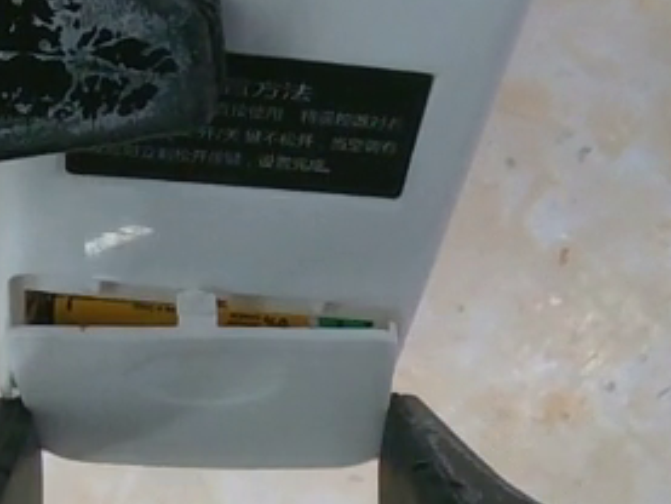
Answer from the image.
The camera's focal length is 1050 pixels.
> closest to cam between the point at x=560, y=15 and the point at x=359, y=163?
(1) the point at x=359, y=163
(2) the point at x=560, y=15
1
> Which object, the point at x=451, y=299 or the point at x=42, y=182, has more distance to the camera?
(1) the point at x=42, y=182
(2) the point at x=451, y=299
2
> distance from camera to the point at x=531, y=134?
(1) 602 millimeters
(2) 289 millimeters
2
